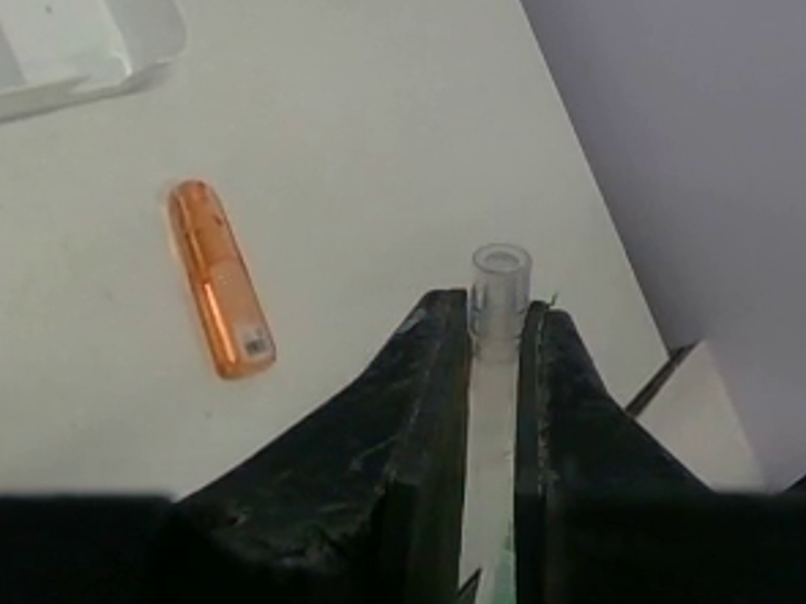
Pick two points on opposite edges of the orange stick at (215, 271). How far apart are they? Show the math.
Physical span ≈ 8.5 cm
Endpoints: (185, 180), (250, 374)
Span in the image = √((250 − 185)² + (374 − 180)²) = 205 px
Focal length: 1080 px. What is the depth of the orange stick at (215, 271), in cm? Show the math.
Depth = focal length × physical span ÷ span in the image = 1080 × 8.5 ÷ 205 = 44.8 cm
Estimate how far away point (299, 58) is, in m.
0.544
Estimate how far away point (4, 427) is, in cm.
35.7
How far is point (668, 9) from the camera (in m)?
0.762
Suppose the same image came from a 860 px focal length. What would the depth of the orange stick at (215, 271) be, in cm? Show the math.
Depth = focal length × physical span ÷ span in the image = 860 × 8.5 ÷ 205 = 35.7 cm
